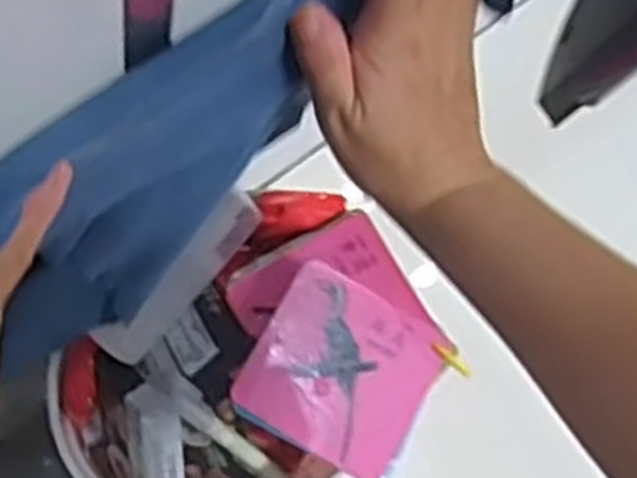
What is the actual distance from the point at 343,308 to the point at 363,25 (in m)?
0.193

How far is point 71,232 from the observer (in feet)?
1.462

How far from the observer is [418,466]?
0.731 m

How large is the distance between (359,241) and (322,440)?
0.111m

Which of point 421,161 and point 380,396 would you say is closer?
point 421,161

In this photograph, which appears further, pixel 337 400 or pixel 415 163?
pixel 337 400

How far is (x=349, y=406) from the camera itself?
57.9cm

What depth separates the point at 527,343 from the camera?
439 millimetres

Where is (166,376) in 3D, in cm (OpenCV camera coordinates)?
(-8.5, 7.7, 59.0)

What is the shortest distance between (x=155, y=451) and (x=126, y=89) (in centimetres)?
28.1

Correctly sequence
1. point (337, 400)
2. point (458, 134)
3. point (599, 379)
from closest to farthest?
point (599, 379)
point (458, 134)
point (337, 400)

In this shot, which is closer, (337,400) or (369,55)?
(369,55)

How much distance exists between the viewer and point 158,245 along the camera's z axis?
491 millimetres

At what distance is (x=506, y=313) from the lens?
0.443m

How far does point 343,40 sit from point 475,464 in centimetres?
37.5

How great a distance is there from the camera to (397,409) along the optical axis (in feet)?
1.915

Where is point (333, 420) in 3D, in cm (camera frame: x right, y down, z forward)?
(0.6, 9.6, 57.9)

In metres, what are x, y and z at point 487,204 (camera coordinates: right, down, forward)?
(0.068, -0.015, 0.444)

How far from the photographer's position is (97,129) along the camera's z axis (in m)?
0.364

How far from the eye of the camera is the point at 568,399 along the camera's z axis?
1.405 feet

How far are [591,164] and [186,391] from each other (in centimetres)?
157.6

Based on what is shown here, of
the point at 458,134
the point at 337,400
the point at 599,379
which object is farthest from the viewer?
the point at 337,400

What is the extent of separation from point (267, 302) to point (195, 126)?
18.6 cm
